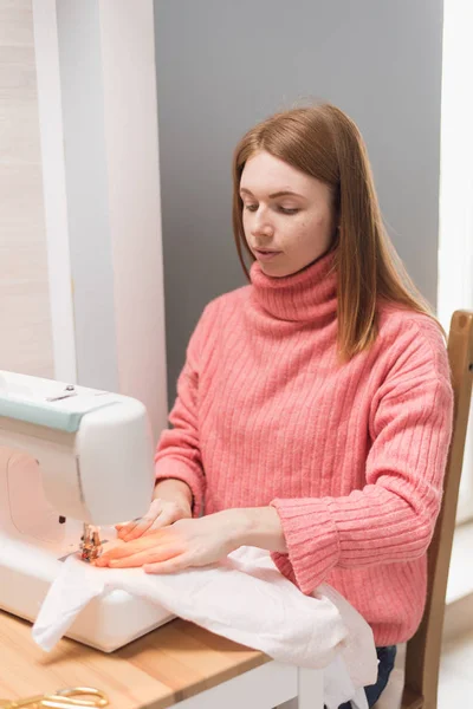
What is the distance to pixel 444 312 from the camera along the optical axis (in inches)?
96.2

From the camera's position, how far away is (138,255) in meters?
1.53

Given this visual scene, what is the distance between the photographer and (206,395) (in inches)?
56.2

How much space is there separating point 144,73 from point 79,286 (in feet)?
1.24

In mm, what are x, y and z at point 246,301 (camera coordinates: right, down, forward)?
(16, -86, 1444)

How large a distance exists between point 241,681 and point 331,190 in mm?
677

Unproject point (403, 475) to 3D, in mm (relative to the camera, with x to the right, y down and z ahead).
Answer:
(217, 157, 1148)

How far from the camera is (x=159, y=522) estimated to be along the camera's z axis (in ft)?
3.84

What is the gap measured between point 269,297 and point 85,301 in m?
0.37

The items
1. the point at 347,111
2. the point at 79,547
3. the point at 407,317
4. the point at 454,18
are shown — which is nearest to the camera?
the point at 79,547

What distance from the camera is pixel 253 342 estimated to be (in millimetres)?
1392

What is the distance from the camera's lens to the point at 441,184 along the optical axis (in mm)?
2354

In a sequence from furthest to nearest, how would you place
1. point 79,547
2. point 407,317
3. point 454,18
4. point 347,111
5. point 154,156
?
point 454,18
point 347,111
point 154,156
point 407,317
point 79,547

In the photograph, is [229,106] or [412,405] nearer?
[412,405]

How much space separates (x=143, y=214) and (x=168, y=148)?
0.14 metres

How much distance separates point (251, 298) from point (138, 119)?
362 mm

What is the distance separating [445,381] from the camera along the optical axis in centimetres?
121

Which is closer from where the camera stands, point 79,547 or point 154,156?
point 79,547

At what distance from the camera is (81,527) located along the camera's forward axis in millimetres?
1104

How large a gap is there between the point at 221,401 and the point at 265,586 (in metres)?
0.44

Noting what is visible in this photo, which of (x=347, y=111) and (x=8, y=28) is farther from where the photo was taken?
(x=347, y=111)

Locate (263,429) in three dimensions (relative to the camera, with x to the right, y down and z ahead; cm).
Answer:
(4, 11, 131)

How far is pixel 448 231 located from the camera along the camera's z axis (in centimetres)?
241
